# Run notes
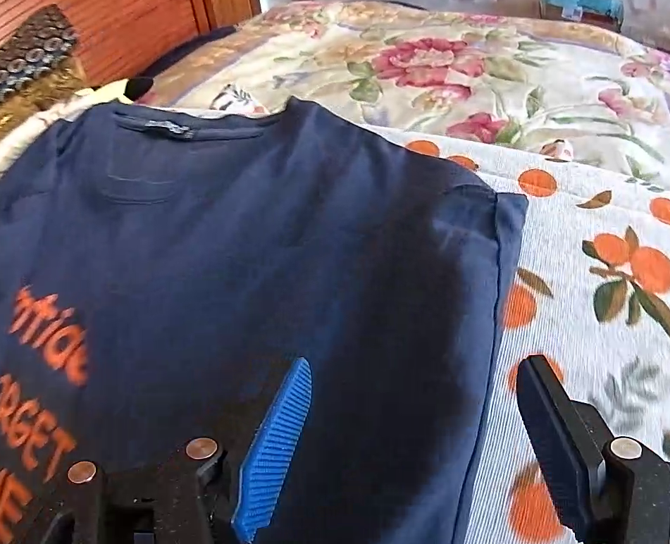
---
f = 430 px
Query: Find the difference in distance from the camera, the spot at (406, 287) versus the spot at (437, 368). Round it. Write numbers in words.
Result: two centimetres
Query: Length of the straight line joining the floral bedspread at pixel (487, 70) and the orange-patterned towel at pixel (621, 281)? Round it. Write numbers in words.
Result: eighty centimetres
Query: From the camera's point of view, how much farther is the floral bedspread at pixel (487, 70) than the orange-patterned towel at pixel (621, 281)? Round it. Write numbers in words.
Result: sixty-five centimetres
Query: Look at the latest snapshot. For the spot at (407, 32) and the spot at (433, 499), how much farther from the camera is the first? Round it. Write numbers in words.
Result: eighty-eight centimetres
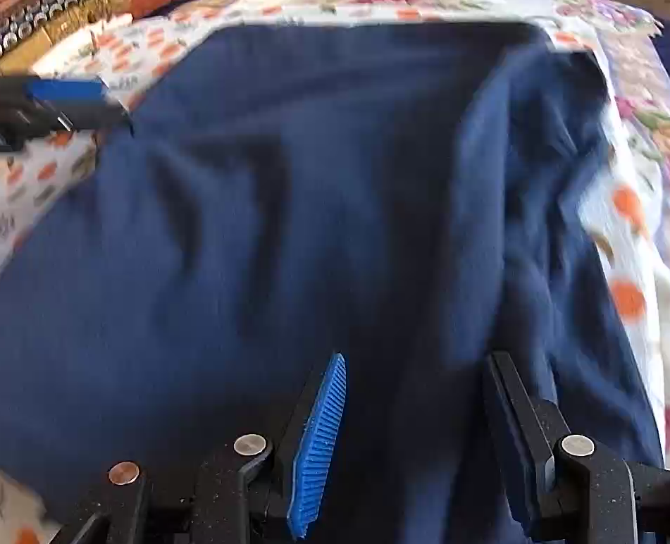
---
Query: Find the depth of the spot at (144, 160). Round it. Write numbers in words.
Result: twenty centimetres
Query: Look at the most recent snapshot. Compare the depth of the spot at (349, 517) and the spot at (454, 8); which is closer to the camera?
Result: the spot at (349, 517)
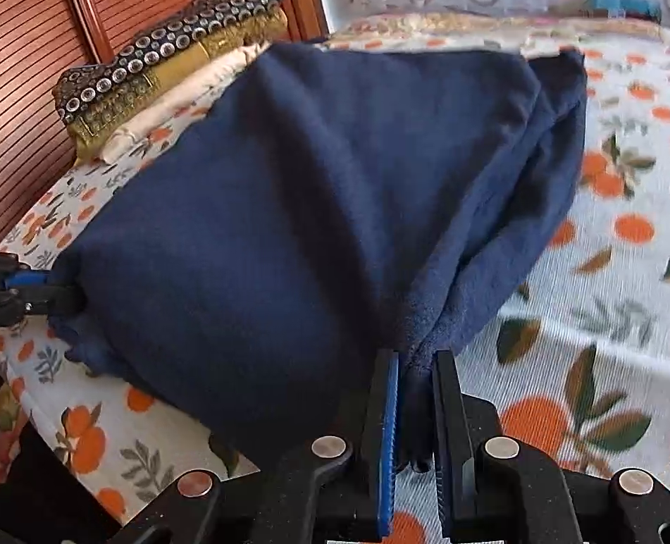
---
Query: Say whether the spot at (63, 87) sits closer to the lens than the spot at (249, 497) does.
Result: nope
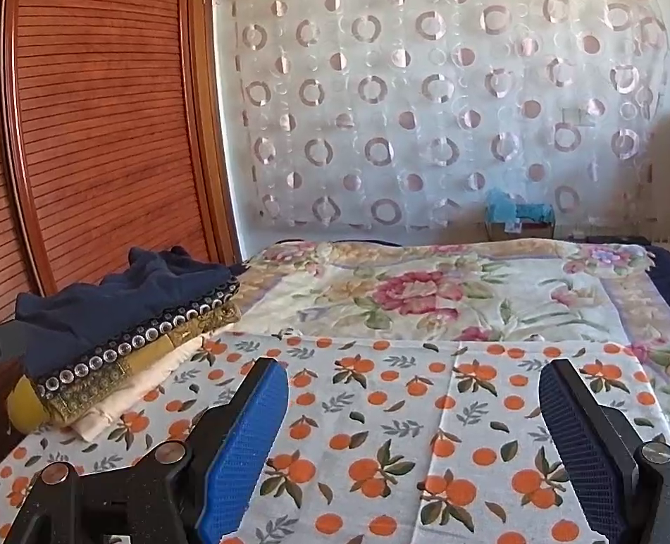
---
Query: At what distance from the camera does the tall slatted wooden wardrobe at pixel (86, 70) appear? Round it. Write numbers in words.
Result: eighty-nine centimetres
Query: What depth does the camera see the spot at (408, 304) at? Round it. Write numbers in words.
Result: one hundred seventeen centimetres
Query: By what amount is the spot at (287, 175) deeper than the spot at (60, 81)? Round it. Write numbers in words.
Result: one hundred fifty-three centimetres
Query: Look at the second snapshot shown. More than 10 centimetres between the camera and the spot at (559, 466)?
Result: nope
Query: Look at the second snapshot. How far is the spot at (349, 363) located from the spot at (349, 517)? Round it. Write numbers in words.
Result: five centimetres
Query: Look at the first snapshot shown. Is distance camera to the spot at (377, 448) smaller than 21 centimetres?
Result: yep
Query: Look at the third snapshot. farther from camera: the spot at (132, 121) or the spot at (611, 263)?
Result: the spot at (132, 121)
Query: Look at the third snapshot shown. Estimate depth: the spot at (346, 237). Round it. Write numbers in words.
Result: seventeen centimetres
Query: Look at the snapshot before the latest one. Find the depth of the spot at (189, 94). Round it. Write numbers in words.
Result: forty-four centimetres
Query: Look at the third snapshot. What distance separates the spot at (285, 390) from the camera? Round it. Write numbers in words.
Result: fifteen centimetres
